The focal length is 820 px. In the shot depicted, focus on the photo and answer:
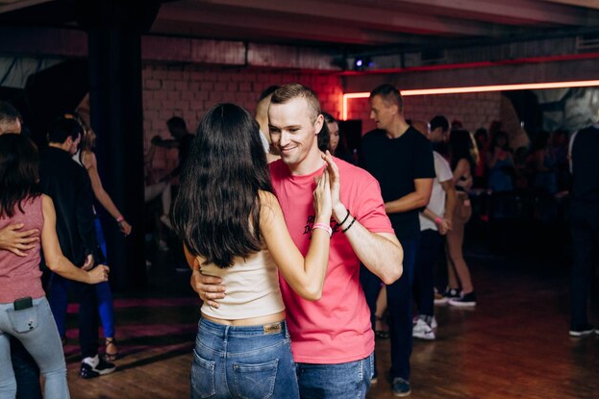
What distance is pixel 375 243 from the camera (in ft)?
7.44

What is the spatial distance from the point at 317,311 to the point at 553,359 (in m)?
3.28

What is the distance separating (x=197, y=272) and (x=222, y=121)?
46cm

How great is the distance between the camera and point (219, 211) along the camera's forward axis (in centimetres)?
214

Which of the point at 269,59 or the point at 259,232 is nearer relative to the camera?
the point at 259,232

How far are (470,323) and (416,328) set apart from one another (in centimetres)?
62

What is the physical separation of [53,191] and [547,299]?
454 cm

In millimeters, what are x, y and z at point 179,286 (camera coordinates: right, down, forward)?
(-1156, 832, 7851)

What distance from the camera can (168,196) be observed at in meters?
10.4

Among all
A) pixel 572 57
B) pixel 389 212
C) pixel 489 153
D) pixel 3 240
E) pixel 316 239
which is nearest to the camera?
pixel 316 239

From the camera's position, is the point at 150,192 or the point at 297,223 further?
the point at 150,192

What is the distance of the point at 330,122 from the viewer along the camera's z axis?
437 cm

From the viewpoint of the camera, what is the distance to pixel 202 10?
884 cm

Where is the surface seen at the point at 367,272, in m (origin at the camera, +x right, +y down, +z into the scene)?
(0.36, 0.39, 4.32)

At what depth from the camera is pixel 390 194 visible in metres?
4.44

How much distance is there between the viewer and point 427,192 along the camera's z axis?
14.3ft

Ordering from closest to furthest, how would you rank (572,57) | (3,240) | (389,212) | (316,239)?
1. (316,239)
2. (3,240)
3. (389,212)
4. (572,57)

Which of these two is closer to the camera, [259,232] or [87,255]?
[259,232]

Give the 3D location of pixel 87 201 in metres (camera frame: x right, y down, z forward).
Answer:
(-1.13, 0.01, 4.36)

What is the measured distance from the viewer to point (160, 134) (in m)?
11.2

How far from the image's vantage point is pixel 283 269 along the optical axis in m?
2.12

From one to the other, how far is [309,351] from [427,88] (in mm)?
9907

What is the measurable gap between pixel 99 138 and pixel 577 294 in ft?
14.6
